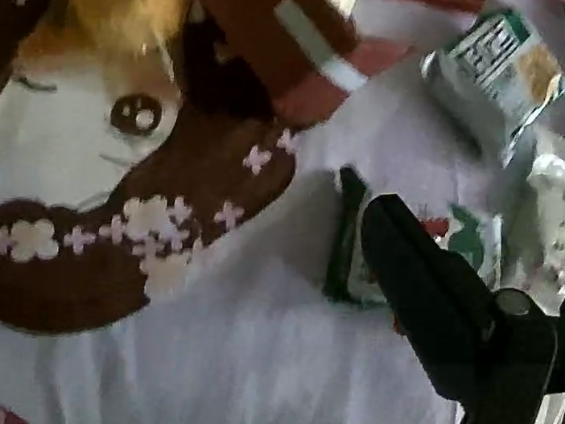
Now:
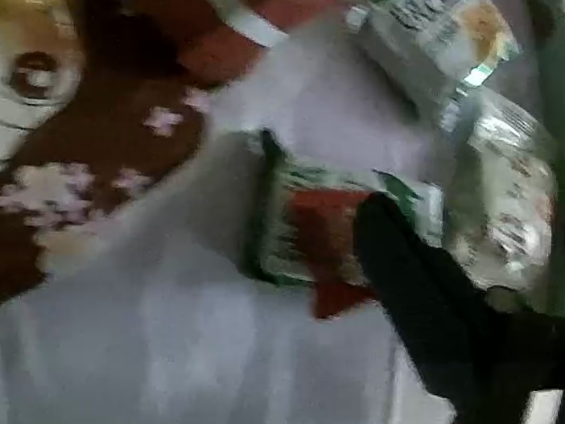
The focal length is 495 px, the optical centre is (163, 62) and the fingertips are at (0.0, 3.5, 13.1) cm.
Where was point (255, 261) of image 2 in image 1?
[342, 286]
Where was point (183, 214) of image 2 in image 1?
[274, 244]
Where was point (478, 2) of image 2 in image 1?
[533, 47]
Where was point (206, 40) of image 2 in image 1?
[298, 86]
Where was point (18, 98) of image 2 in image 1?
[120, 135]
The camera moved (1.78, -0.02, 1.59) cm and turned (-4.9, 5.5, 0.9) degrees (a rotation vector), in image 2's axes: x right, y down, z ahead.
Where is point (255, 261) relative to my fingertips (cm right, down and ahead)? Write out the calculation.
Match in image 1: (342, 286)
Lens distortion: too large to triangulate
Estimated depth ≈ 14.6 cm
Right of the camera ≈ 2.9 cm
Down from the camera ≈ 6.3 cm
From the fingertips = (right, down, depth) - fingertips = (2.9, 6.3, 14.6) - (0.0, 3.5, 13.1) = (2.9, 2.8, 1.5) cm
Between the fingers? no
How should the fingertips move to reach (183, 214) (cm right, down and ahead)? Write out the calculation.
Match in image 1: (274, 244)
Lens distortion: too large to triangulate
Estimated depth ≈ 16.1 cm
Right of the camera ≈ 0.7 cm
Down from the camera ≈ 5.1 cm
From the fingertips = (right, down, depth) - fingertips = (0.7, 5.1, 16.1) - (0.0, 3.5, 13.1) = (0.7, 1.6, 3.0) cm
Between the fingers? no
